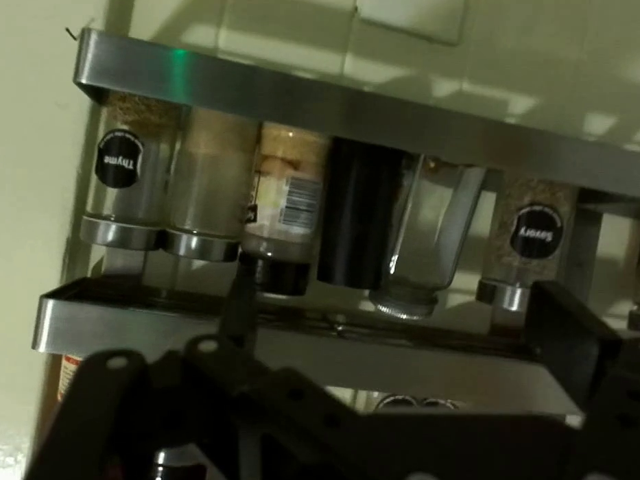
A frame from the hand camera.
### What's the camera's distance to the barcode bottle located at (291, 193)? No need to be exact.
28 centimetres

### Along the viewing direction, how far away is the spot at (486, 168)? No need to be exact.
27 centimetres

### Judging by depth only, is the spot at (38, 324) nearer to the viewer than the spot at (555, 346)?
no

### Which one is more distant from the lens: the spot at (66, 162) or the spot at (322, 454)?
the spot at (66, 162)

### Give the depth of the spot at (173, 371) relative to the camera. No need to be exact.
11 centimetres

### Work out how far the barcode bottle located at (291, 193) is from the spot at (486, 168). No need to be exact.
10 centimetres

### The spot at (499, 103) — depth? No need to be exact.
36 centimetres

